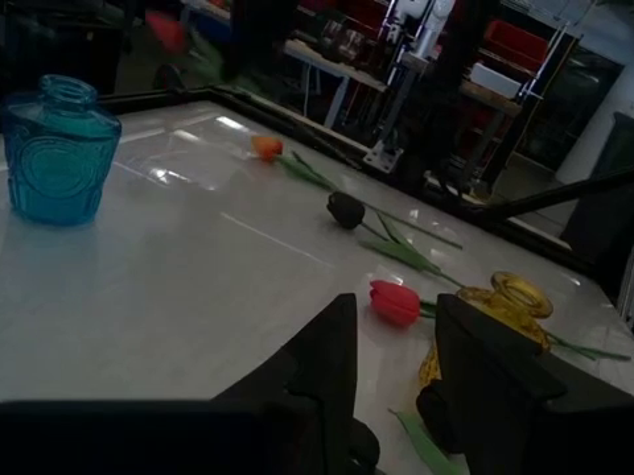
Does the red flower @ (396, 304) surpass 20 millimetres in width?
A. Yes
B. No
A.

